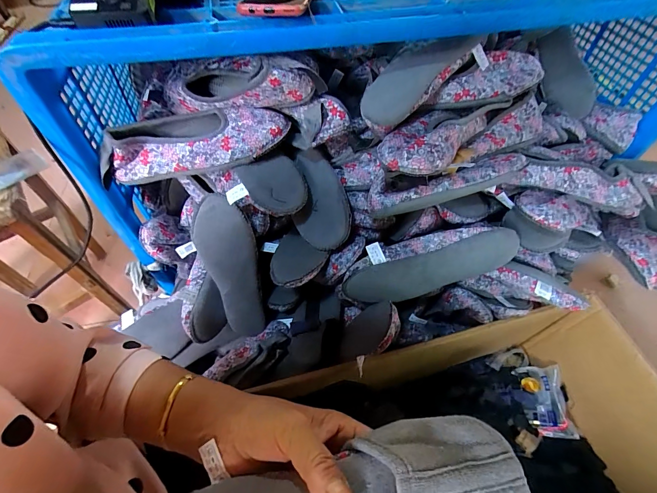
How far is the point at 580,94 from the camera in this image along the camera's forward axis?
0.763 m

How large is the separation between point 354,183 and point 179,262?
1.125 ft

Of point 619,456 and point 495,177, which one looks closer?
point 495,177

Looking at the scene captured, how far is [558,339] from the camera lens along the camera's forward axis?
675 mm

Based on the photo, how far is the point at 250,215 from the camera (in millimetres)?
518

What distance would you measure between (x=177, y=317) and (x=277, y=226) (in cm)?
24.5

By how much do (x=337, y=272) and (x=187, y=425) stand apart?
1.001 ft

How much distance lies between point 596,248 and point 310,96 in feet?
1.686

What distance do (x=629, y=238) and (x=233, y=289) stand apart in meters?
0.644

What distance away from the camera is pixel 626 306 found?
2.985 feet

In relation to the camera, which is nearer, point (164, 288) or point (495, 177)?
point (495, 177)

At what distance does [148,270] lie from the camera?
0.614 meters

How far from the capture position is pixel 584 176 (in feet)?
1.654

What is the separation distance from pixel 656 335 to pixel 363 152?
3.203 feet

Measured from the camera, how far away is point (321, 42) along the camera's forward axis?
0.366 meters

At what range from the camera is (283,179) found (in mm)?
450

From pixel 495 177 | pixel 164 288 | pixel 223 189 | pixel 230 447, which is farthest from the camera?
pixel 164 288

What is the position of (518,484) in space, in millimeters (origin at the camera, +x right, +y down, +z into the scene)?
(102, 127, 175)

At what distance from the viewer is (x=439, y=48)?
1.448ft

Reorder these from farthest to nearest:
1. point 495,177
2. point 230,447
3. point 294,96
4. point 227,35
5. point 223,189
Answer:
point 223,189, point 495,177, point 294,96, point 227,35, point 230,447

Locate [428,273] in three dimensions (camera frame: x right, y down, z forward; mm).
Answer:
(149, 40, 485)

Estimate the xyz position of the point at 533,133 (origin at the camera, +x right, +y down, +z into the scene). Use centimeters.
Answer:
(32.4, -17.8, 51.6)

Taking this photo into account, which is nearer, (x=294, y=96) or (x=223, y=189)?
(x=294, y=96)
